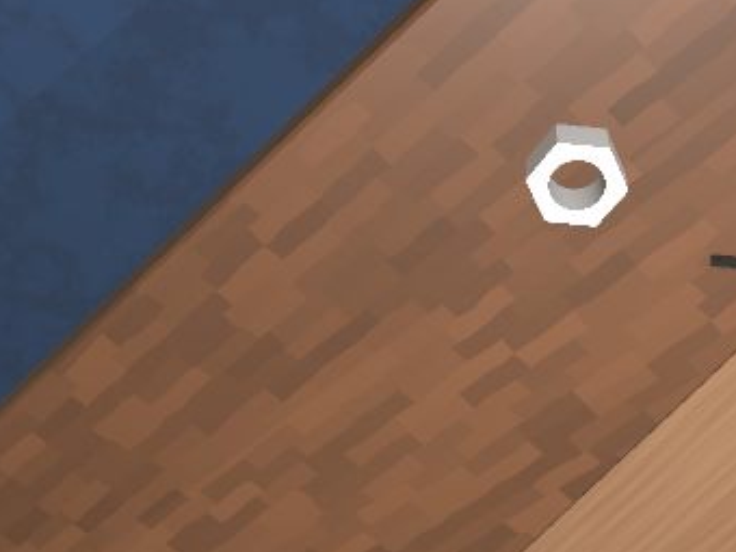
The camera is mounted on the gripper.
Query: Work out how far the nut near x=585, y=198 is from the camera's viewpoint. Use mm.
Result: 395 mm
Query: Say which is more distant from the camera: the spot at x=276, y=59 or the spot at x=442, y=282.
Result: the spot at x=276, y=59
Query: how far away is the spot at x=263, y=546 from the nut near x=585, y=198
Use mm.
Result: 249 mm
